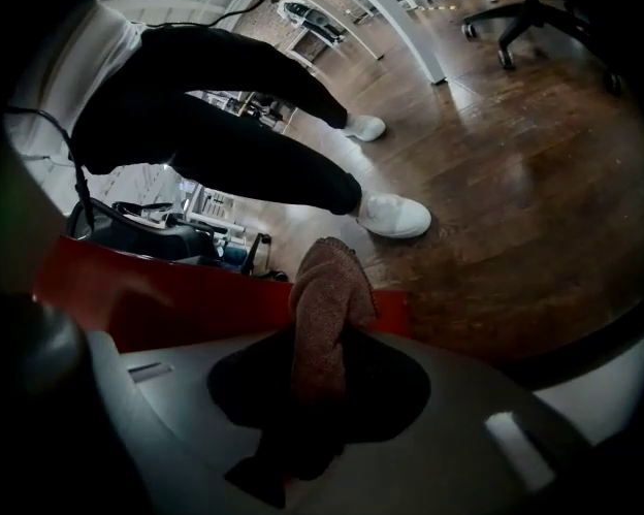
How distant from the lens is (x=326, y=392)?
82 mm

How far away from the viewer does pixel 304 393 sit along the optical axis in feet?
0.269

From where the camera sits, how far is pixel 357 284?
103 mm

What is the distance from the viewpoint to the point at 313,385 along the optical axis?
0.083 meters

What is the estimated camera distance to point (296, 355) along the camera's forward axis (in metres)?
0.087

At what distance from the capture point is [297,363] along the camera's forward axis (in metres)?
0.086

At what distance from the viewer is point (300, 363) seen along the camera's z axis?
86mm

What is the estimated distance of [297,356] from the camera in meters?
0.087
